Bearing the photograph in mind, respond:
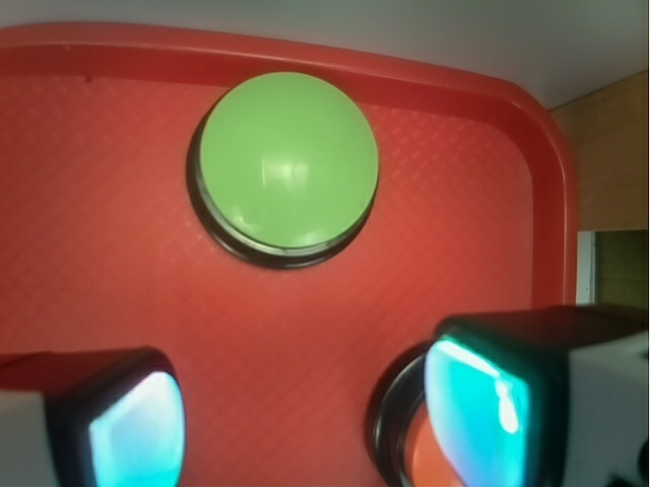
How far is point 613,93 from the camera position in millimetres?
156

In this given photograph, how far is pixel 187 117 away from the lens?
0.15m

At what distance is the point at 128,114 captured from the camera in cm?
14.7

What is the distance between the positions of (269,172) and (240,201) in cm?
1.5

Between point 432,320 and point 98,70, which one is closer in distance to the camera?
point 98,70

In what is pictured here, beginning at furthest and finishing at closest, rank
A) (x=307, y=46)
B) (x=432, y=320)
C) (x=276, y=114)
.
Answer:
(x=432, y=320), (x=307, y=46), (x=276, y=114)

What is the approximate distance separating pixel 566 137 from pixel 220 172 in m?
0.20

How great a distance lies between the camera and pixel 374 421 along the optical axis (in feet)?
0.53

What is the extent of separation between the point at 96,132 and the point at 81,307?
7.8cm

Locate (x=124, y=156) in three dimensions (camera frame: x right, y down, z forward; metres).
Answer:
(-0.082, -0.041, 0.146)

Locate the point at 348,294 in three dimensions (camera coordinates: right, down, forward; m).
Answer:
(0.020, 0.023, 0.166)

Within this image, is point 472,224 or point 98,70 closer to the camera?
point 98,70

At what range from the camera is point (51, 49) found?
0.13 metres

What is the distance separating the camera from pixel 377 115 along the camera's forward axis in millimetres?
171

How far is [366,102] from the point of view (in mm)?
170

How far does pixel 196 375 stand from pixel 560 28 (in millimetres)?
221

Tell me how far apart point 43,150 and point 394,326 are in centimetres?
18.4

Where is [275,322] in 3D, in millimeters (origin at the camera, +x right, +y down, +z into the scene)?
(-16, 35, 158)

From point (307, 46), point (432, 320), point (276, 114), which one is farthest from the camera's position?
point (432, 320)

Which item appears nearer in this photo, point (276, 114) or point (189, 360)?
point (276, 114)

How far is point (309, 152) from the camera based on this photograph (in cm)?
12.8

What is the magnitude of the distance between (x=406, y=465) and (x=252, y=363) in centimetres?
8.1

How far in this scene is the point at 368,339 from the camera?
16.7 cm
